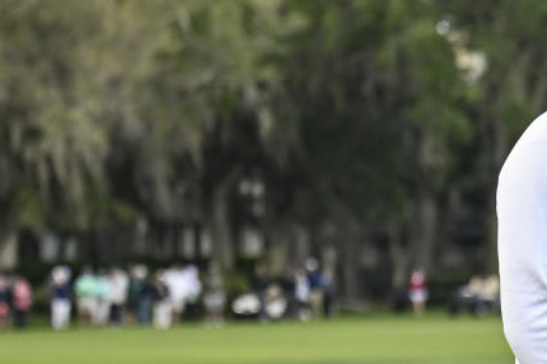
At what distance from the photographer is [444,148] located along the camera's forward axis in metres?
63.5

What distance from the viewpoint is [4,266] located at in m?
58.8

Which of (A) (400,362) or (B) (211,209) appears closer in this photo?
(A) (400,362)

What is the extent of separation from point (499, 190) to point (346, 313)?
2311 inches

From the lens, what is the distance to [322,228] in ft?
232

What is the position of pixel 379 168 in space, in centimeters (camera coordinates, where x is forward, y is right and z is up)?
(6656, 358, 45)

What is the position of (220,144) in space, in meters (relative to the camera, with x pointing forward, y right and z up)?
(61.65, -1.64, 1.17)

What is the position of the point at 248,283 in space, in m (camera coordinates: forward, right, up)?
(61.67, -0.77, -3.16)

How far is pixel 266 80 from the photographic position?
59.2 meters

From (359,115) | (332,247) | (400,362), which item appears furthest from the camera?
(332,247)

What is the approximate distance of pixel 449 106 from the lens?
61249 mm

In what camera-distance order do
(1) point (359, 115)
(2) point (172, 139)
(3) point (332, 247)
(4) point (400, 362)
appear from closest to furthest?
1. (4) point (400, 362)
2. (2) point (172, 139)
3. (1) point (359, 115)
4. (3) point (332, 247)

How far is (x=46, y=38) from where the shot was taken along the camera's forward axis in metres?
48.3

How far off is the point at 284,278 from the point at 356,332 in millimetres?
16187

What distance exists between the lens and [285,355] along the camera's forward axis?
3352cm

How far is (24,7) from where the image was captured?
156ft

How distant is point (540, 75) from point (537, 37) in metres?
3.12

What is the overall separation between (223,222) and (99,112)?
15.9 m

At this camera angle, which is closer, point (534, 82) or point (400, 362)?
point (400, 362)

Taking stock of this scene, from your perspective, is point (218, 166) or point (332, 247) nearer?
point (218, 166)

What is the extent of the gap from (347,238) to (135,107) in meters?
21.5

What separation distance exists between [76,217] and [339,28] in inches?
542

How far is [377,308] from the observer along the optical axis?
6935 cm
